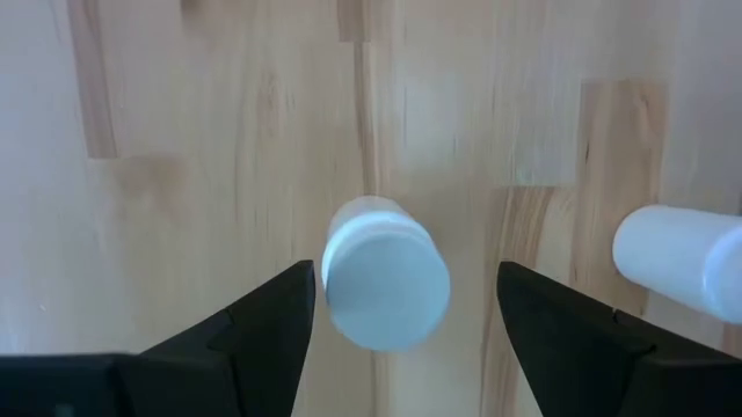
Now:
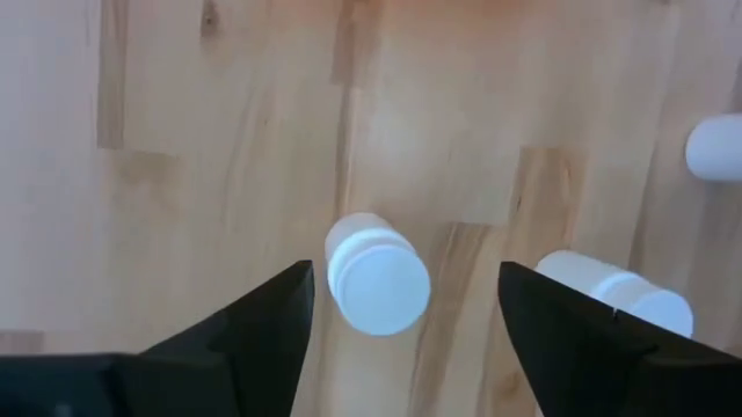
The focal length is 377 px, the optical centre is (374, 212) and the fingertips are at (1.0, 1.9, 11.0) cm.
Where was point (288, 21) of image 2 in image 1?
out of view
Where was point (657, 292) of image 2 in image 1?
out of view
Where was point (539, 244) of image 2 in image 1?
[619, 202]
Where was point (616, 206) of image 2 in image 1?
[713, 141]
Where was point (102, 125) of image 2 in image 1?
[90, 134]
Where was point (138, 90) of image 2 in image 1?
[123, 87]
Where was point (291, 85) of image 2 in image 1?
[293, 51]
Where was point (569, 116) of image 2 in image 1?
[640, 36]
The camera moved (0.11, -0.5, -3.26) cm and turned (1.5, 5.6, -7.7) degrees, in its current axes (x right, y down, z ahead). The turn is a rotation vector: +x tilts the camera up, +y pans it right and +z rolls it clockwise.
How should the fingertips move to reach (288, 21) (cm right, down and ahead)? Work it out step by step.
Same point in image 1: out of view, so can't triangulate
Depth ~ 18.6 cm
Right of the camera = (x - centre x) * depth / focal length = (288 - 374) * 18.6 / 377 = -4.2 cm
Down from the camera = (y - centre y) * depth / focal length = (21 - 212) * 18.6 / 377 = -9.4 cm
From the fingertips = (right, down, depth) - fingertips = (-4.2, -9.4, 18.6) - (1.0, 1.9, 11.0) = (-5.2, -11.3, 7.6) cm
Between the fingers? no
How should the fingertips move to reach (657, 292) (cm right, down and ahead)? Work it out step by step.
Same point in image 1: out of view, so can't triangulate
Depth ~ 16.3 cm
Right of the camera ~ 12.5 cm
Down from the camera ~ 3.5 cm
From the fingertips = (right, down, depth) - fingertips = (12.5, 3.5, 16.3) - (1.0, 1.9, 11.0) = (11.5, 1.6, 5.3) cm
Between the fingers? no
